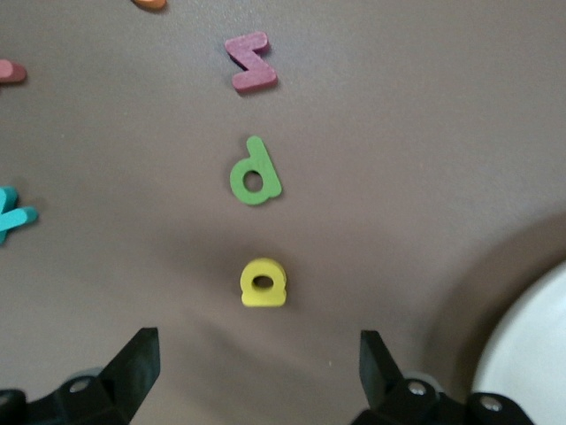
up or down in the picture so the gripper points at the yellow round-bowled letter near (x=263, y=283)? Up
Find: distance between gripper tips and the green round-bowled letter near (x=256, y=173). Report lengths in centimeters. 8.3 centimeters
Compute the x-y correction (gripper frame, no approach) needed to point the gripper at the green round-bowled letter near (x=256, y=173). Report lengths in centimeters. 0.4 centimeters to the left, 7.8 centimeters up
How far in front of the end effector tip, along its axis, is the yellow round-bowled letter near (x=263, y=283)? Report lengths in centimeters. 3.0 centimeters
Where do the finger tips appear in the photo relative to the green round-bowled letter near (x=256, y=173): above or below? Below
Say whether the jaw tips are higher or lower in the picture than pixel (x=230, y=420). Higher
